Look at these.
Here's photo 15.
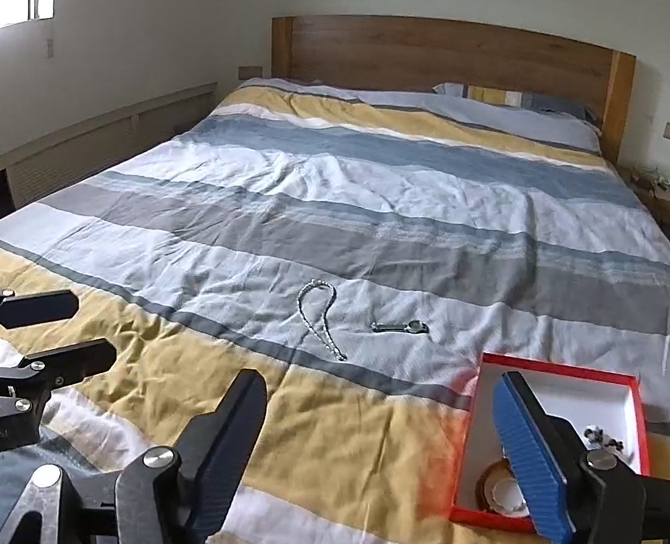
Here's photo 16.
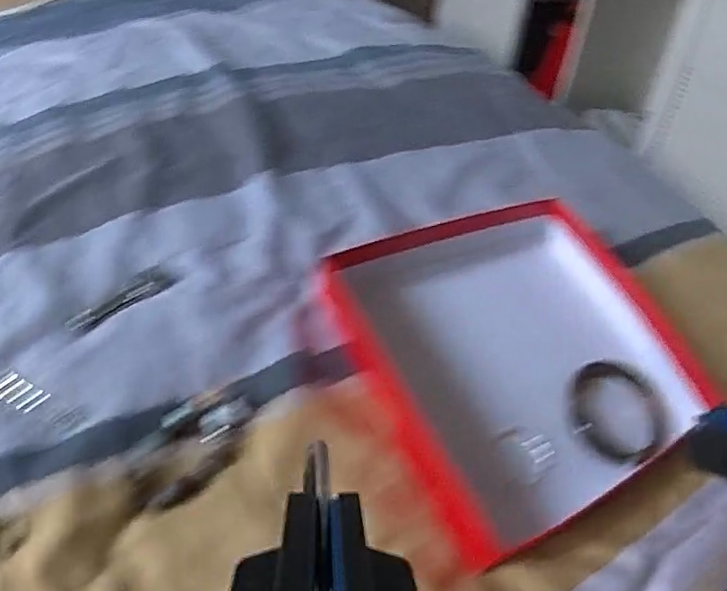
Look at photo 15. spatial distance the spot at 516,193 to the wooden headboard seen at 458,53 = 3.6 ft
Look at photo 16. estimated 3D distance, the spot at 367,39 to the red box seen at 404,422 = 2.1 ft
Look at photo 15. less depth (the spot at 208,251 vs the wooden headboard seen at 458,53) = The spot at 208,251
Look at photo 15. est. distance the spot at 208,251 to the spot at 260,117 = 3.5 ft
